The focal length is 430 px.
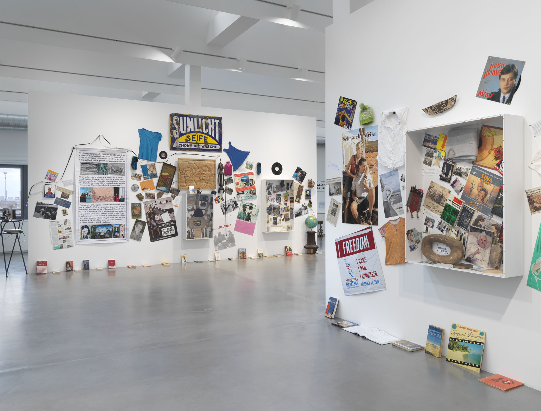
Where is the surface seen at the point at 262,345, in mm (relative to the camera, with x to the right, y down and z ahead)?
(-72, 1247, 3814)

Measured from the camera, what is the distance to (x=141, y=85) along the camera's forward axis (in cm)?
1004

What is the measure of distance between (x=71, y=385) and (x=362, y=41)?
4.00 meters

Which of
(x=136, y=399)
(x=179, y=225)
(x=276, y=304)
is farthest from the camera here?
(x=179, y=225)

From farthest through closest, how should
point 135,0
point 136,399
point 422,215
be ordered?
point 135,0
point 422,215
point 136,399

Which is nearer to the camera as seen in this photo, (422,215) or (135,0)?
(422,215)

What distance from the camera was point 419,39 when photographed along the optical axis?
3744 millimetres

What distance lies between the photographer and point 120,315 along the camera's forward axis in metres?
4.81

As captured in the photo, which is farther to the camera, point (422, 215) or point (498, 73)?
point (422, 215)

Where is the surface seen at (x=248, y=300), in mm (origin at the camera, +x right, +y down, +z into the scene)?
(-282, 1213, 5477)

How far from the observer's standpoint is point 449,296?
11.4 feet

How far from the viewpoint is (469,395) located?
110 inches

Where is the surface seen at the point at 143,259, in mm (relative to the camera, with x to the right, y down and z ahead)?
(-2459, 1039, 8289)

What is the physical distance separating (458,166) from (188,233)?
607 cm

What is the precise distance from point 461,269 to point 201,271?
525 cm

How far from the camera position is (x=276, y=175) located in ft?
31.5

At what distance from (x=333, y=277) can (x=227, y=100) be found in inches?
311

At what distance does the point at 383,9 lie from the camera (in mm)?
4117

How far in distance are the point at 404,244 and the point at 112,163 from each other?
6.04 m

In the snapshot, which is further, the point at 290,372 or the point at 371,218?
the point at 371,218

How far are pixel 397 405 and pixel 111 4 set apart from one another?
22.8ft

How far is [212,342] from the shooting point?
12.8 feet

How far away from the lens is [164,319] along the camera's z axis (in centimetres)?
467
